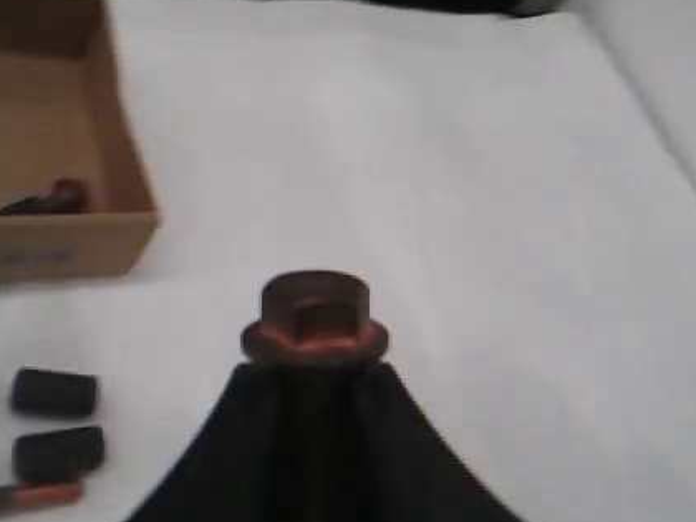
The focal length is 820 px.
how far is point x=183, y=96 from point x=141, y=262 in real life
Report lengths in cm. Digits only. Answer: 11.7
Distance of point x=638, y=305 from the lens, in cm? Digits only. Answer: 58.4
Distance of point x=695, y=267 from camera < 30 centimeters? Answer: no
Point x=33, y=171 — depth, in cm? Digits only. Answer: 39.5
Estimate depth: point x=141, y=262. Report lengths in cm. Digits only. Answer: 40.1
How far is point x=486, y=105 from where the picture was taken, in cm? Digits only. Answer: 61.5
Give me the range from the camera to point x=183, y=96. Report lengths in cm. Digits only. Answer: 46.8
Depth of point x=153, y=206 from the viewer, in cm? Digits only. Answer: 36.3
